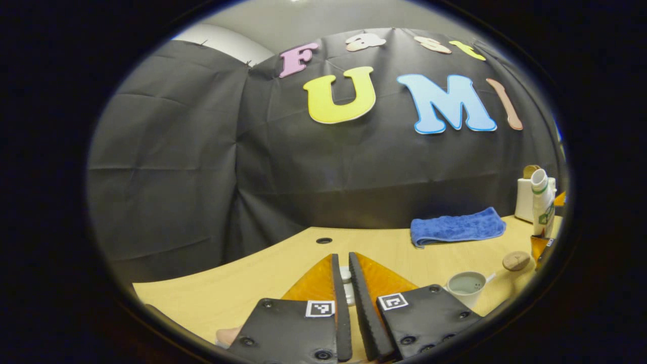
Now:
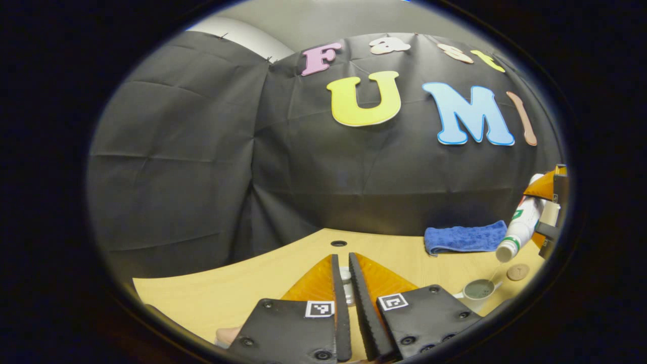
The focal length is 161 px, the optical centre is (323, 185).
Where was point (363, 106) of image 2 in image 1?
[338, 103]
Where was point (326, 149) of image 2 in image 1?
[305, 149]
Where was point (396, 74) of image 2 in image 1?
[371, 69]
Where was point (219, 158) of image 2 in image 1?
[204, 164]
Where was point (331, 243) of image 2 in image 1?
[317, 241]
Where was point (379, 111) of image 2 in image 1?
[355, 107]
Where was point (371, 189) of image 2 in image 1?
[352, 185]
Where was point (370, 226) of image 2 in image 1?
[355, 221]
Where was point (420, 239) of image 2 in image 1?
[406, 232]
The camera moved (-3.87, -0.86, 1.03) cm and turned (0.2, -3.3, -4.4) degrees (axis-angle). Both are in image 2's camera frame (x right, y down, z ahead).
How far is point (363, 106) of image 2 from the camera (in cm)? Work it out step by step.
In image 1: (338, 103)
Lens distortion: too large to triangulate
Depth by eye: about 61.5 cm
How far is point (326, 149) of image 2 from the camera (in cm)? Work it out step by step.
In image 1: (305, 149)
Lens distortion: small
Corrected for the turn = (305, 149) rotated by (-0.2, 3.3, 4.4) degrees = (317, 149)
Shift in x = 317 - 326 = -9 px, too small to triangulate
Depth by eye: about 69.6 cm
